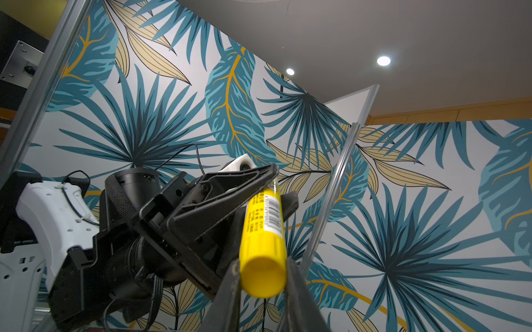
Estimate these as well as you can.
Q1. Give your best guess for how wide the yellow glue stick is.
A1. ~2.2 cm

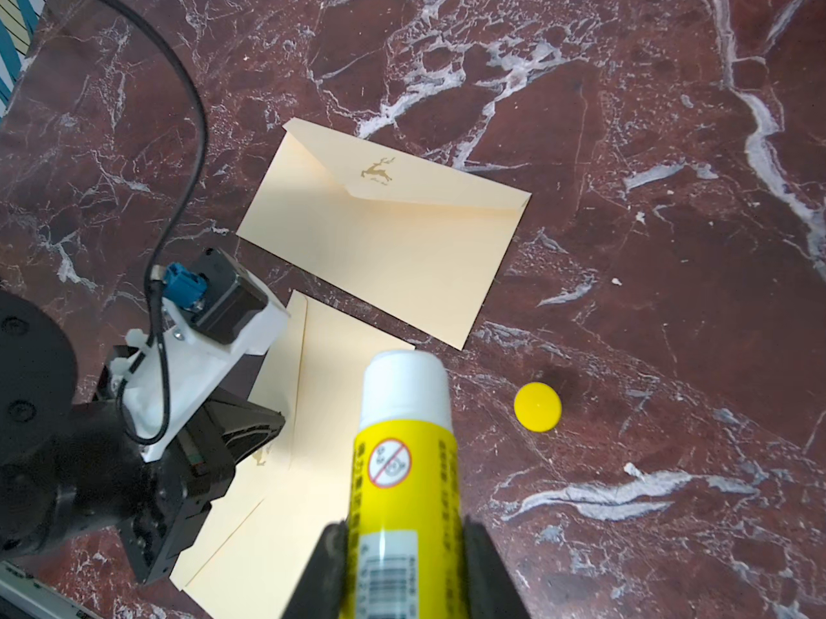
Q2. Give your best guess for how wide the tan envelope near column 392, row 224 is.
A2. ~10.7 cm

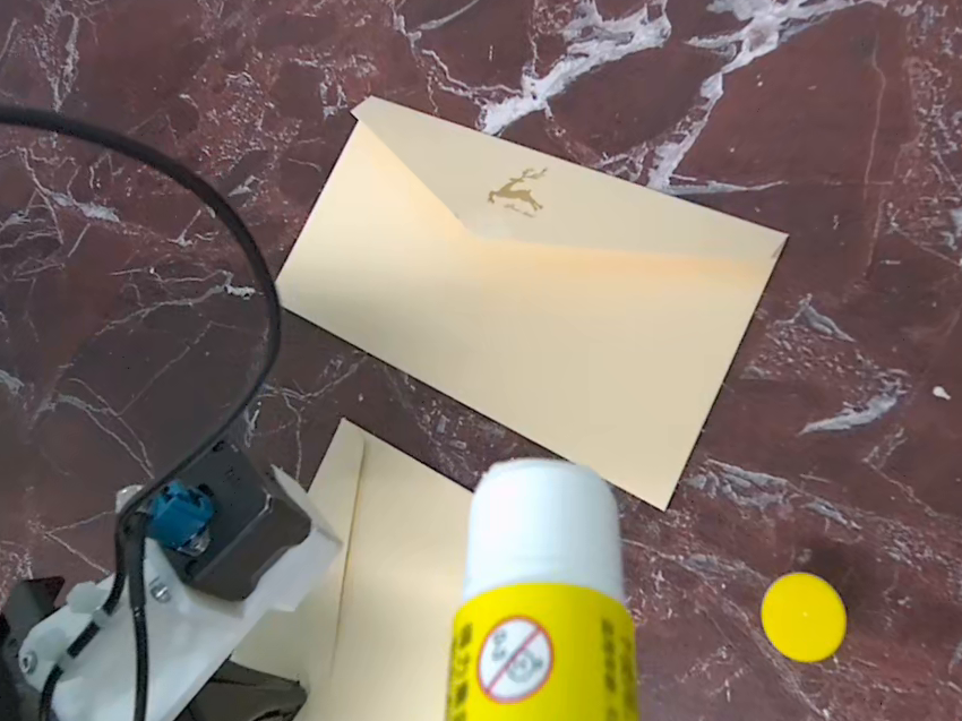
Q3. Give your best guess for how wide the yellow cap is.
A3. ~2.5 cm

